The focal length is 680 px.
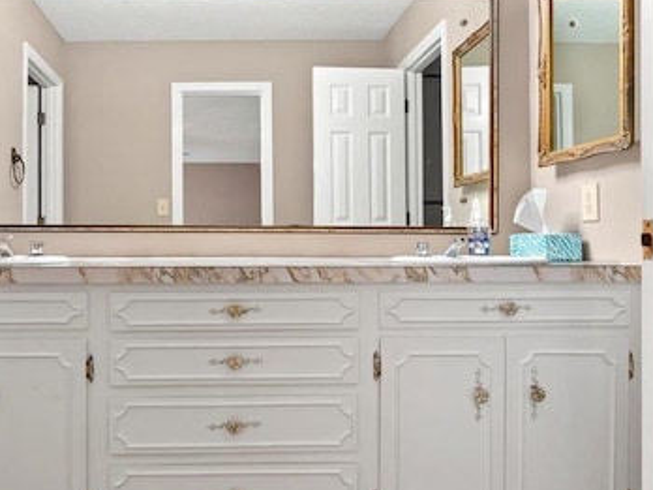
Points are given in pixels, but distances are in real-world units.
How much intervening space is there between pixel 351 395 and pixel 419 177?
987 millimetres

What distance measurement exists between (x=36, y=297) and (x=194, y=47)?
1.14m

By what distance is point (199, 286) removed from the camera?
71.6 inches

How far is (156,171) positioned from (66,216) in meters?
0.37

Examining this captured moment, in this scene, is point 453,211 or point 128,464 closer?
point 128,464

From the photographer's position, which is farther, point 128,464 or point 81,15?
point 81,15

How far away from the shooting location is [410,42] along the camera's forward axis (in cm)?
257

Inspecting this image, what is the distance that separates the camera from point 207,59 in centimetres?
243

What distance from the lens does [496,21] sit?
261cm

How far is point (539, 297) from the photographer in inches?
78.1

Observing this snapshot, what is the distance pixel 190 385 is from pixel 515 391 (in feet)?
2.93

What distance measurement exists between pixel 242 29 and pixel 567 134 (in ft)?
3.83

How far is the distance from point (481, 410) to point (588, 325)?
0.38m

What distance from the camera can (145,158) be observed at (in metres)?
2.38

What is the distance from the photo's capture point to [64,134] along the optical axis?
2.34 m

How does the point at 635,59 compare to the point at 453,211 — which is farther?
the point at 453,211

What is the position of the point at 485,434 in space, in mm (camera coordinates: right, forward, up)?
(426, 1956, -521)

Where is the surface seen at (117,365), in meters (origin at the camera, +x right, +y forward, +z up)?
(-0.57, 1.78, -0.33)

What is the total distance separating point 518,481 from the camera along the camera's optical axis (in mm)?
1975

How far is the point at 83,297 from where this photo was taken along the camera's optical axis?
5.79 ft

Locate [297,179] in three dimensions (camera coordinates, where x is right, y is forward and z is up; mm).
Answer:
(-111, 2480, 239)
